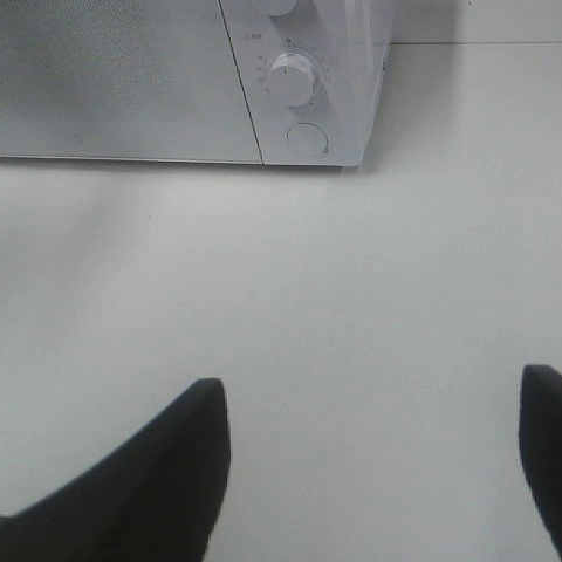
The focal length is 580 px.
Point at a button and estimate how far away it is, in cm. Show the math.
Pixel: (307, 141)
Edges: (288, 140), (327, 140)
Size in the image = 327 - 288 = 39 px
Physical size ≈ 3.4 cm
Depth = focal length · physical size / size in the image = 580 · 3.4 / 39 = 50.6 cm
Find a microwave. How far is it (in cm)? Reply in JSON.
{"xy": [118, 82], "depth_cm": 48.1}
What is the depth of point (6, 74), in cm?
48.8
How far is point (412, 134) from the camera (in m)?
0.575
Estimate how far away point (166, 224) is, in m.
0.513
